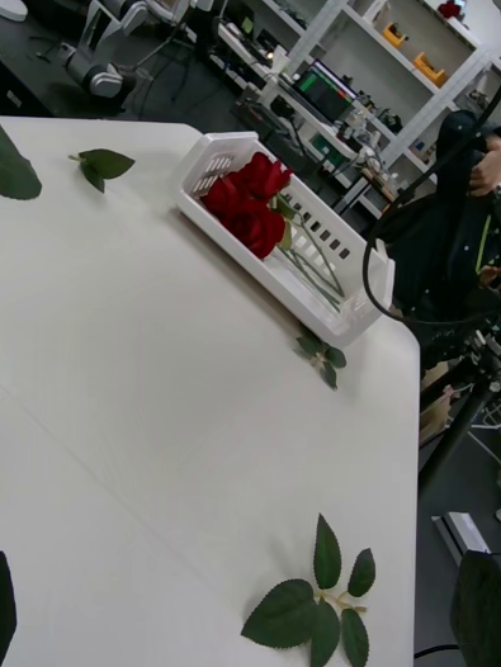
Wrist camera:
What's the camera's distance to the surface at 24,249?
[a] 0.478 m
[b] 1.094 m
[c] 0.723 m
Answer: a
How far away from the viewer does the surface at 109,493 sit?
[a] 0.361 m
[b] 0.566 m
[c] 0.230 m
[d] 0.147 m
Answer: a
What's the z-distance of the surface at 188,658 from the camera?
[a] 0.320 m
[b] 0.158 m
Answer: a
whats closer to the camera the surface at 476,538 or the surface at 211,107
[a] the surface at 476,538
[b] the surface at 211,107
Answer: a
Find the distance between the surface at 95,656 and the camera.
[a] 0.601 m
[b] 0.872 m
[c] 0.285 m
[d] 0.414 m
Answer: c
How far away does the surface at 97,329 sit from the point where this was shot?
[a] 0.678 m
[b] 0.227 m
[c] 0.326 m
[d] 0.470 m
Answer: d
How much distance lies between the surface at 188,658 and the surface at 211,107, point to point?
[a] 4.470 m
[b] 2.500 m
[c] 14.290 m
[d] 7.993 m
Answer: a
